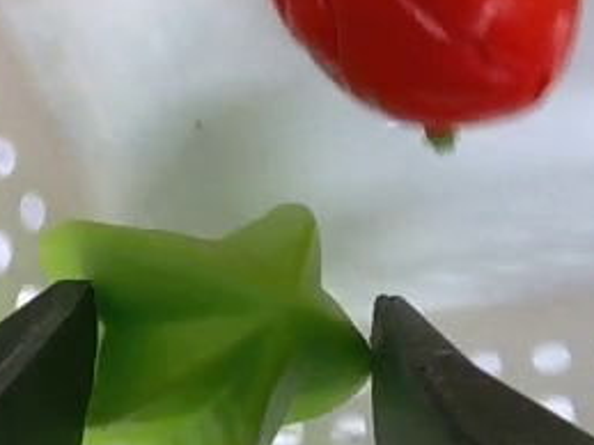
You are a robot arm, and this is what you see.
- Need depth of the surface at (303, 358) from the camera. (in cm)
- Somewhere near 14.3 cm.
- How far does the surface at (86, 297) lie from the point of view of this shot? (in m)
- I'd say 0.136 m.
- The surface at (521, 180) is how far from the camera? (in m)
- It's roughly 0.200 m from the lens.
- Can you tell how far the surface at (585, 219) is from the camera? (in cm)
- It's about 20.2 cm away.
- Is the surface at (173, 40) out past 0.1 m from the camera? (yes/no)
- yes
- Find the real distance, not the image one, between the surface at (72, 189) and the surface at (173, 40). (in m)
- That's roughly 0.045 m.
